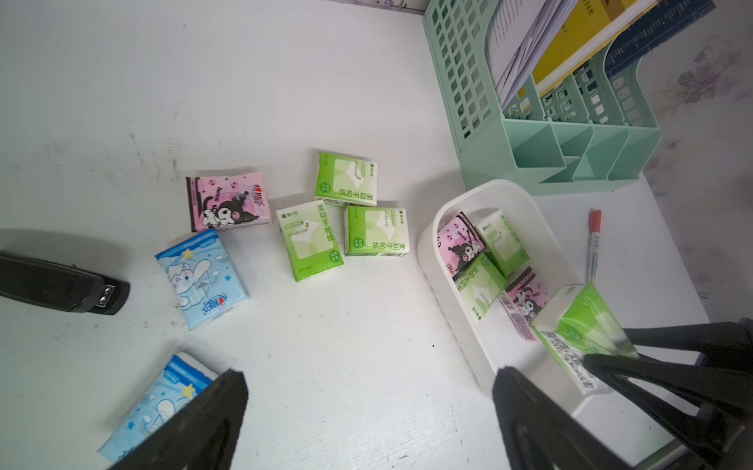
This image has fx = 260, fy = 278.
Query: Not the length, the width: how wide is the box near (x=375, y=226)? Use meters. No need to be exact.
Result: ~0.05 m
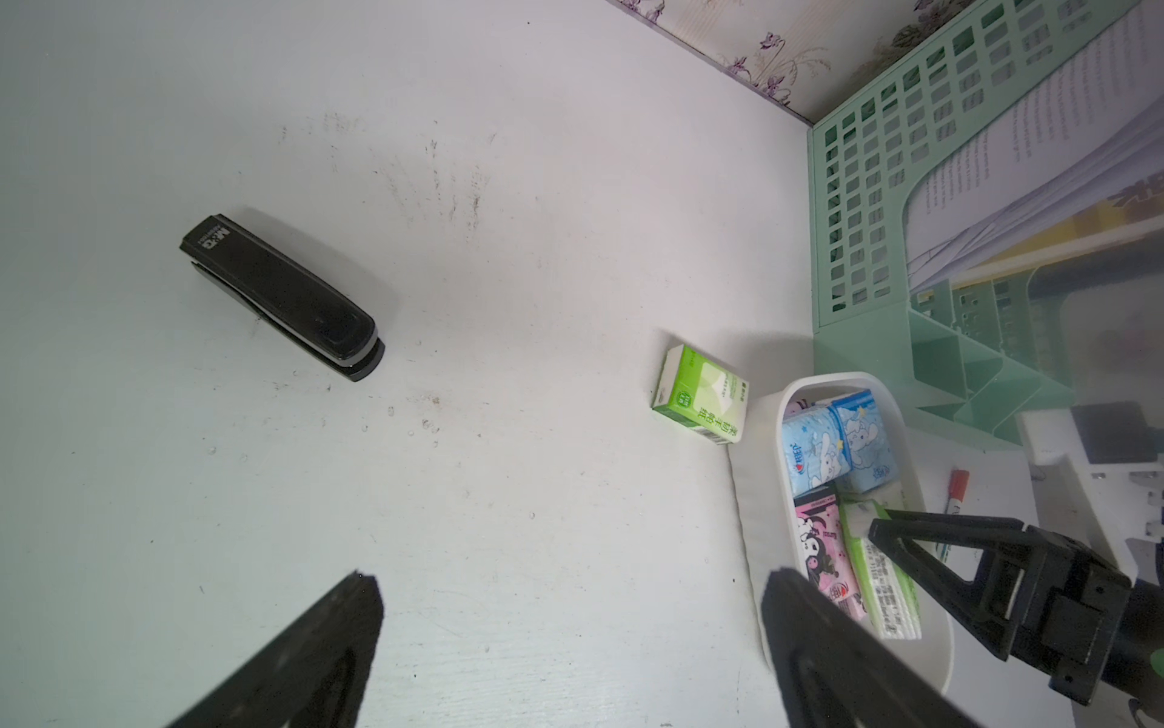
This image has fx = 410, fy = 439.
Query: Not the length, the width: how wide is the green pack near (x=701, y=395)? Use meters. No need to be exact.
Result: ~0.05 m
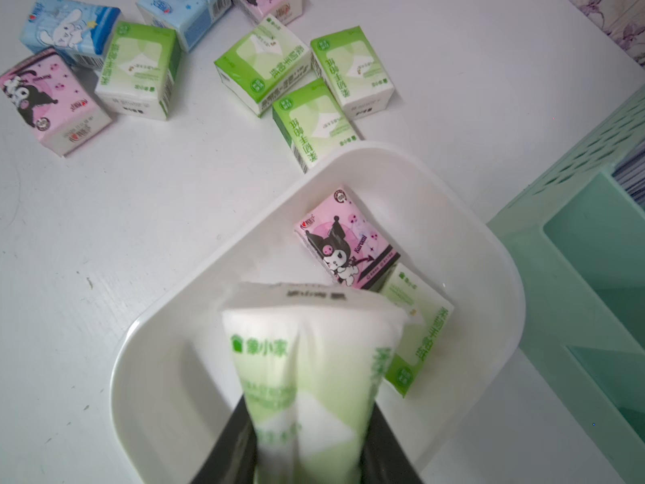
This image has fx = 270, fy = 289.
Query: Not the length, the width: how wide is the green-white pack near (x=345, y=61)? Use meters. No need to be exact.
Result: ~0.06 m
